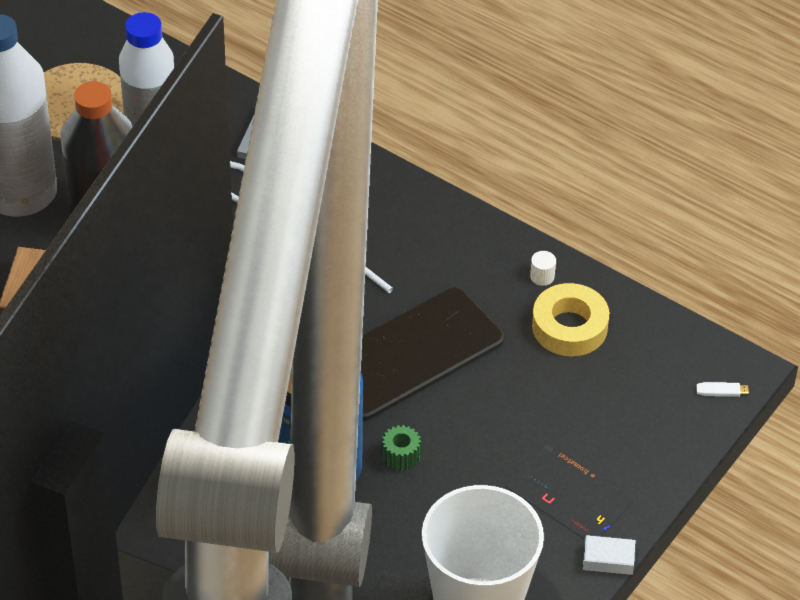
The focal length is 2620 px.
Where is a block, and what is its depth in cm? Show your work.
Pixel: (609, 555)
Opposite edges: (584, 552), (633, 557)
Size in the image = sqrt((633 - 584)^2 + (557 - 552)^2) = 49 px
Actual size: about 3.8 cm
Distance = focal length * actual size / size in the image = 2620 * 3.8 / 49 = 203.2 cm
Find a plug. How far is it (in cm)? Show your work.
Pixel: (721, 389)
Opposite edges: (697, 388), (748, 390)
Size in the image = sqrt((748 - 697)^2 + (390 - 388)^2) = 51 px
Actual size: about 4.1 cm
Distance = focal length * actual size / size in the image = 2620 * 4.1 / 51 = 210.6 cm
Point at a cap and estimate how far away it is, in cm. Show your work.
Pixel: (543, 268)
Opposite edges: (541, 285), (544, 251)
Size in the image = sqrt((544 - 541)^2 + (285 - 251)^2) = 34 px
Actual size: about 2.8 cm
Distance = focal length * actual size / size in the image = 2620 * 2.8 / 34 = 215.8 cm
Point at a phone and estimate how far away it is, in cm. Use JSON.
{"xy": [423, 348], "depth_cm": 212.5}
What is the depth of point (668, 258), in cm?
329.0
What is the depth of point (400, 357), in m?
2.119
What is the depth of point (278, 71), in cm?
142.0
